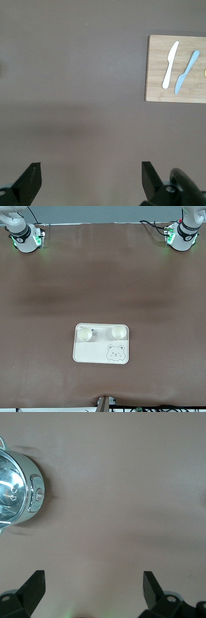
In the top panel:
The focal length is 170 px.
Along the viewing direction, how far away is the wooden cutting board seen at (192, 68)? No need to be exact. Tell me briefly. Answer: 63 cm.
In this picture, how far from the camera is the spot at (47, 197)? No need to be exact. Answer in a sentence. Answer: It's about 69 cm away.
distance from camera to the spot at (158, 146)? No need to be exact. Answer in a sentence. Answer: Its depth is about 67 cm.
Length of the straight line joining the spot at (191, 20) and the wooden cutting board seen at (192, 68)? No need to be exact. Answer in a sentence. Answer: I get 17 cm.
